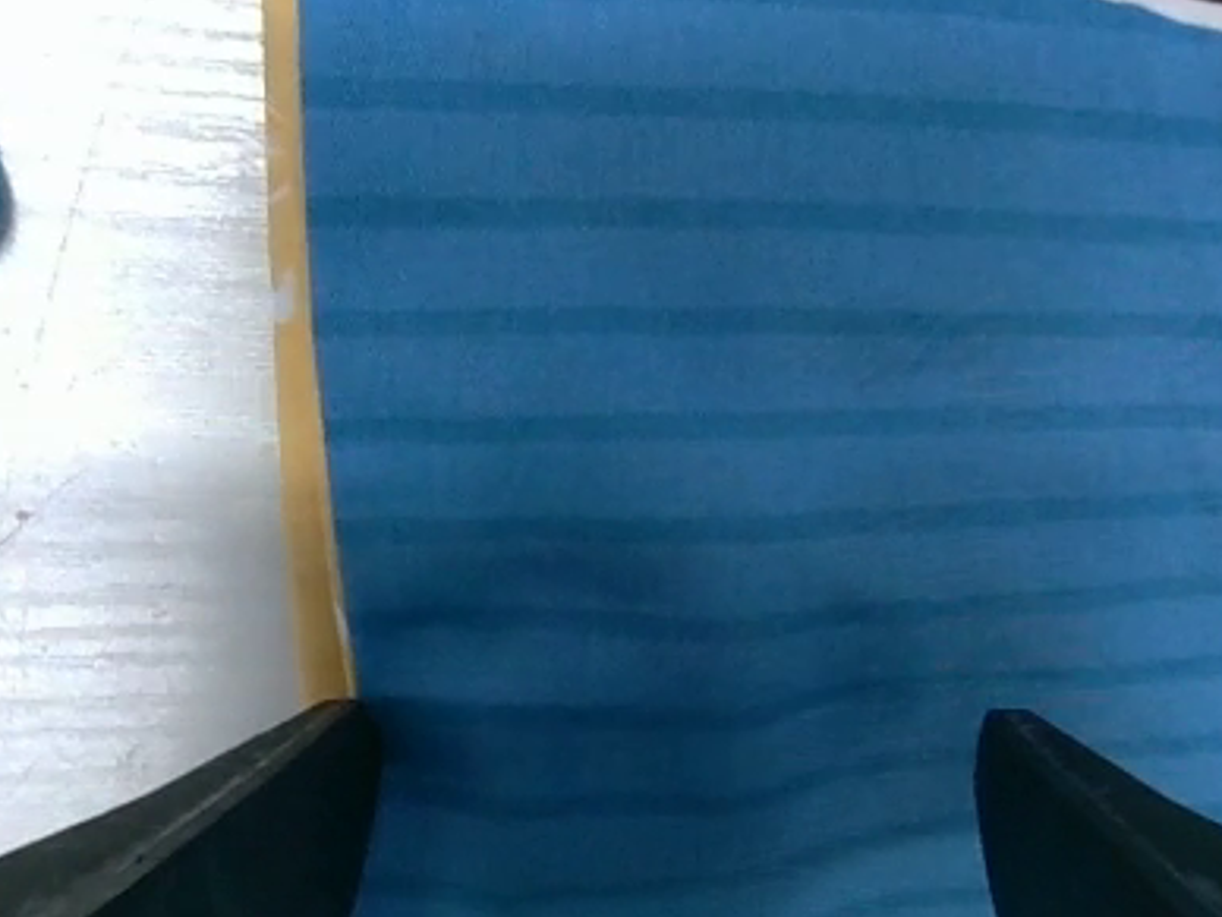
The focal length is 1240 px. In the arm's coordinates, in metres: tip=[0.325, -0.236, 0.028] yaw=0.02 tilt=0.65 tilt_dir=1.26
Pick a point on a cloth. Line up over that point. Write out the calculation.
Cloth: pixel (864, 335)
Spot straight below the gripper: (663, 707)
Error right in the image ≈ 0.025 m
Error up in the image ≈ 0.047 m
Image right, in the arm's axes = (cos(yaw), sin(yaw)) = (cos(0.02), sin(0.02)) = (1.000, 0.020)
Image up, in the arm's axes = (-sin(yaw), cos(yaw)) = (-0.020, 1.000)
Move = error right * image right + error up * image up = 0.025 * (1.000, 0.020) + 0.047 * (-0.020, 1.000) = (0.024, 0.048) m
Goal = tip + move = (0.325, -0.236) + (0.024, 0.048) = (0.349, -0.188) m
Length of the move = sqrt(0.024^2 + 0.048^2) = 0.054 m
Already lined up (within 0.02 m)? 0.054 >= 0.02, so no
